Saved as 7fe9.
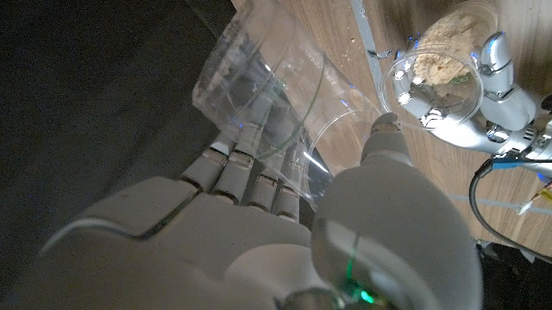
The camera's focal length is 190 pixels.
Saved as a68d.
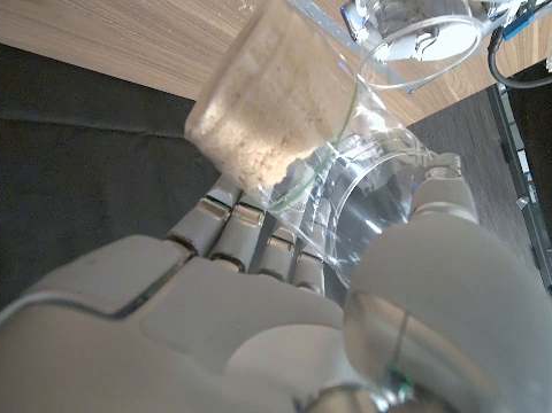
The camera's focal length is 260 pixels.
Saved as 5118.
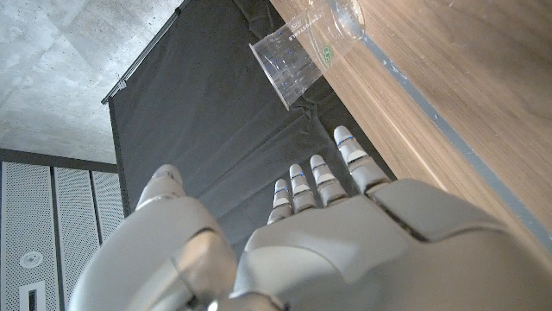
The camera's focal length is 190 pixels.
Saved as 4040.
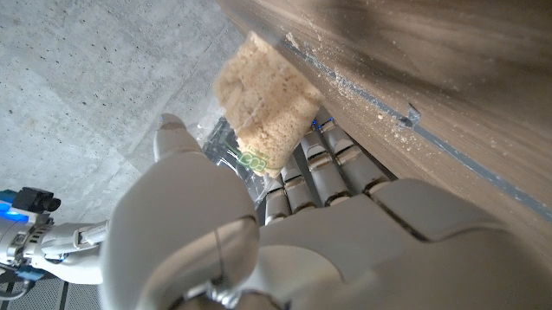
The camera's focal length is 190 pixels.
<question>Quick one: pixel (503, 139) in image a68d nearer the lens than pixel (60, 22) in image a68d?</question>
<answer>No</answer>
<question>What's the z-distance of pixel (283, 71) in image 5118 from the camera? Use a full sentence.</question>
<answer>Along the camera's viewing axis, pixel (283, 71) in image 5118 is 8.9 inches out.</answer>
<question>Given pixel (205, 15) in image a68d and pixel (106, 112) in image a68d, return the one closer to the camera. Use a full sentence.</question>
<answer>Of pixel (205, 15) in image a68d and pixel (106, 112) in image a68d, the camera is closer to pixel (205, 15) in image a68d.</answer>
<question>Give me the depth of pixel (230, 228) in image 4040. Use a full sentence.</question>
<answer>Pixel (230, 228) in image 4040 is at a depth of 1.8 inches.</answer>
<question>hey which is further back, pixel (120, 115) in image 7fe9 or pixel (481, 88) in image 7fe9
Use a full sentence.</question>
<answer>Between pixel (120, 115) in image 7fe9 and pixel (481, 88) in image 7fe9, the more distant from the lens is pixel (120, 115) in image 7fe9.</answer>
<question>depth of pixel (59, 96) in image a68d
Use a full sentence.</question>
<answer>The distance between the lens and pixel (59, 96) in image a68d is 15.7 inches.</answer>
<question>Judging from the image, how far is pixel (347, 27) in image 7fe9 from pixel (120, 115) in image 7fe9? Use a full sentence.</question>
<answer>A straight line from pixel (347, 27) in image 7fe9 to pixel (120, 115) in image 7fe9 would be 17.2 inches long.</answer>
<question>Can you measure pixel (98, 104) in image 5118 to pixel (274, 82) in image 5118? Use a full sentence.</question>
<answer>In the real scene, pixel (98, 104) in image 5118 and pixel (274, 82) in image 5118 are separated by 54.5 inches, point to point.</answer>
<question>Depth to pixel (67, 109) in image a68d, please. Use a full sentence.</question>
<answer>Pixel (67, 109) in image a68d lies at roughly 15.8 inches from the camera.</answer>
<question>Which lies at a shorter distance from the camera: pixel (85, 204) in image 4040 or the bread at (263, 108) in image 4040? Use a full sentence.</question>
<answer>Between pixel (85, 204) in image 4040 and the bread at (263, 108) in image 4040, the one more in the foreground is the bread at (263, 108) in image 4040.</answer>
